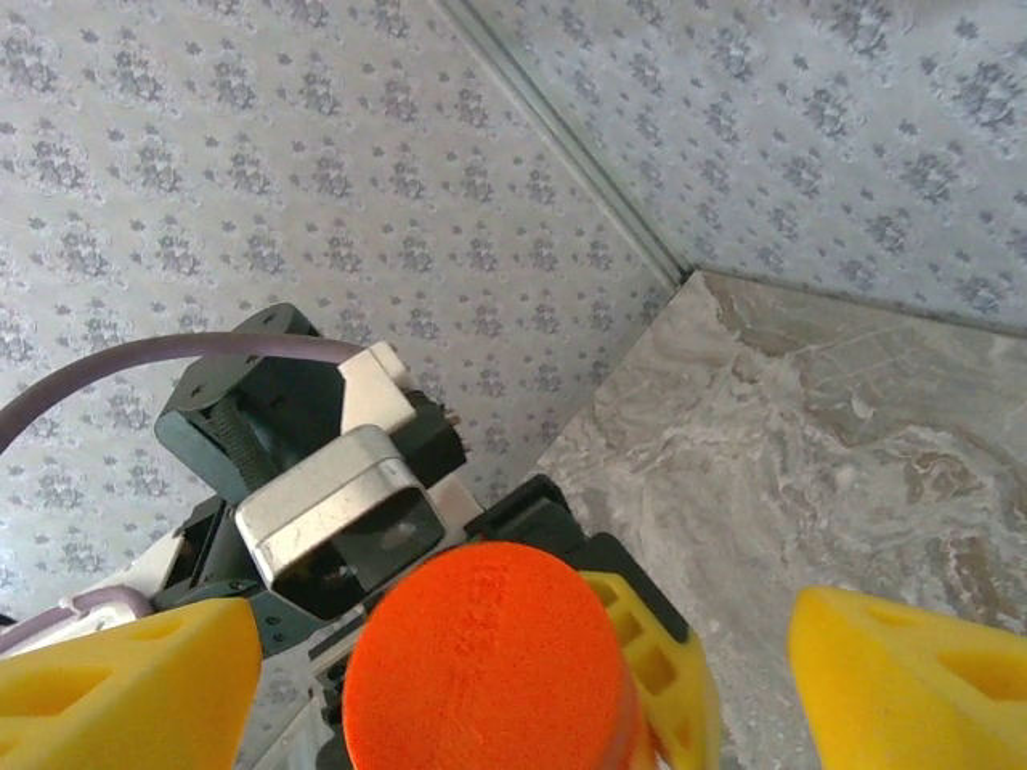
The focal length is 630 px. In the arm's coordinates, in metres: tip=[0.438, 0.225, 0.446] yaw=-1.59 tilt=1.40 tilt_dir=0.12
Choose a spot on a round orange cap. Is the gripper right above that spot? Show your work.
Round orange cap: at (482, 658)
Going straight down, the gripper lands at: (594, 671)
Offset right in the picture ≈ -0.016 m
Offset up in the picture ≈ 0.004 m
Picture right, in the arm's axes = (cos(yaw), sin(yaw)) = (cos(-1.59), sin(-1.59)) = (-0.019, -1.000)
Picture up, in the arm's axes = (-sin(yaw), cos(yaw)) = (1.000, -0.019)
Move = offset right * picture right + offset up * picture up = -0.016 * (-0.019, -1.000) + 0.004 * (1.000, -0.019) = (0.004, 0.016) m
New position = tip + move = (0.438, 0.225) + (0.004, 0.016) = (0.442, 0.241) m
Distance to move = sqrt(0.004^2 + 0.016^2) = 0.016 m
Lined up (within 0.02 m)? 0.016 < 0.02, so yes
